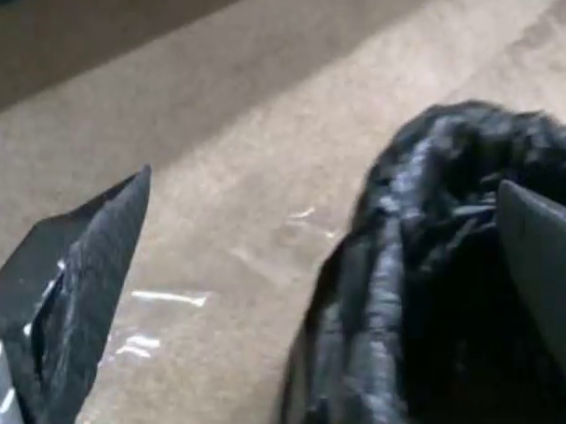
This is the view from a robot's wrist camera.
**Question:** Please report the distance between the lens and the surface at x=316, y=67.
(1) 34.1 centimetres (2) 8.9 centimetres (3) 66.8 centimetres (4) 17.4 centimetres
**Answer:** (3)

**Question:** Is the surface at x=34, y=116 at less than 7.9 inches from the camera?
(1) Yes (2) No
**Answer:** (2)

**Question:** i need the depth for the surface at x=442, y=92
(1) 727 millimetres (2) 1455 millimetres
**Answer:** (1)

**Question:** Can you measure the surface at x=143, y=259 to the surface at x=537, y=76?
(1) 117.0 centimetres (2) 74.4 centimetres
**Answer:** (2)

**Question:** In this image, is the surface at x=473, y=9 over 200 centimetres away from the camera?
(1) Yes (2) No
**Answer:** (2)

